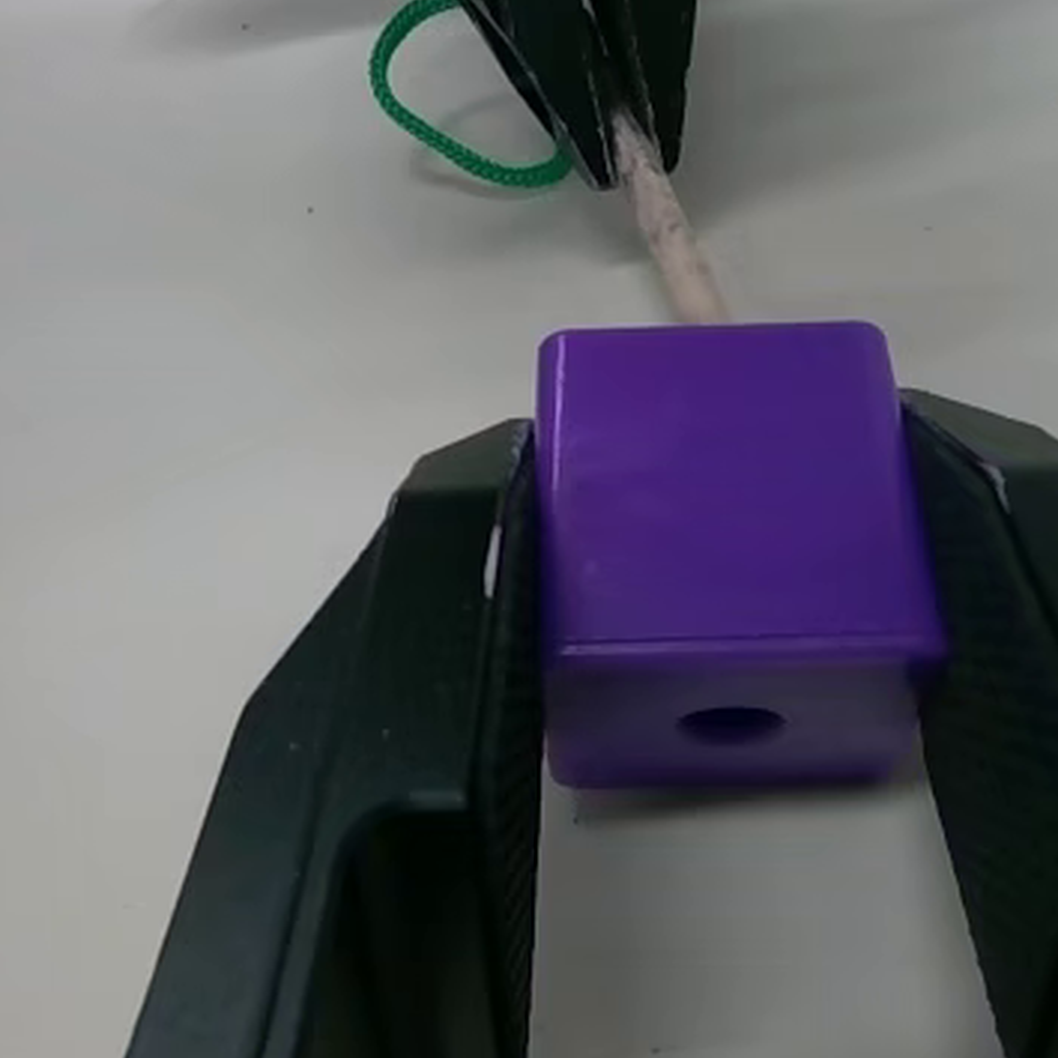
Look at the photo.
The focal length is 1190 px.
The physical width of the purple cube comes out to 27 millimeters.
